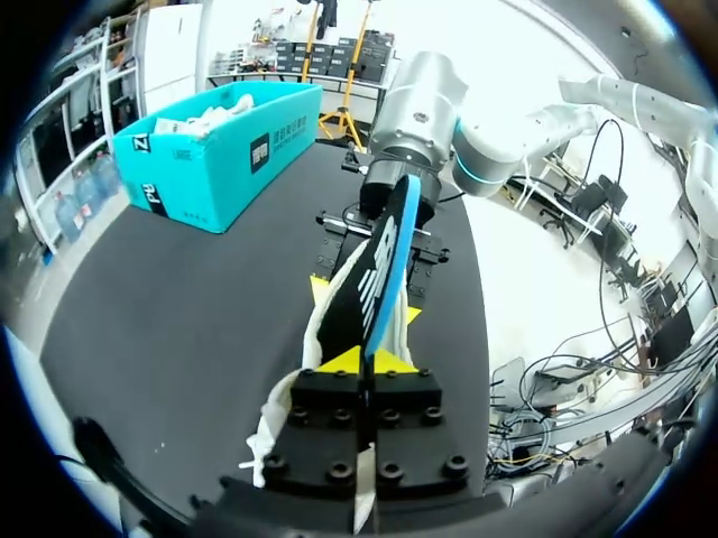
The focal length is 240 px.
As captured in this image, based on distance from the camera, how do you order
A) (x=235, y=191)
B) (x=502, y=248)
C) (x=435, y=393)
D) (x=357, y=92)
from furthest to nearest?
(x=357, y=92) → (x=502, y=248) → (x=235, y=191) → (x=435, y=393)

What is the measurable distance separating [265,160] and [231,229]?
133mm

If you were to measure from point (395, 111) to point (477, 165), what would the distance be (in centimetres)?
14.1

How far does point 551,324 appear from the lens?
1.352m

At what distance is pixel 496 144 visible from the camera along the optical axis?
0.763 feet

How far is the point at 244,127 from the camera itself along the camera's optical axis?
9.95 inches

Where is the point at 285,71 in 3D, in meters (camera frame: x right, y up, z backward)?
(-0.876, 2.168, -1.877)

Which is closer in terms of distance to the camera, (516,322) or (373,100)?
(516,322)

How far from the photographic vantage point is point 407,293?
0.784 ft

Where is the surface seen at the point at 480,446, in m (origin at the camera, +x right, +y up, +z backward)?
(0.137, -0.214, -0.190)

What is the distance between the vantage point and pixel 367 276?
0.128m

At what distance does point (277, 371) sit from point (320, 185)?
1.122 feet

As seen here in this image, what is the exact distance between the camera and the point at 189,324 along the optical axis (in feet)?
0.703

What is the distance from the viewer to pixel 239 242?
306 mm

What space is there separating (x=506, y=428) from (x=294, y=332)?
3.378ft

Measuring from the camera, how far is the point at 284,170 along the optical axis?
0.446 metres

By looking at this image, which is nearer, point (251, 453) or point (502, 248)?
point (251, 453)

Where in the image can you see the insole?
(383,263)
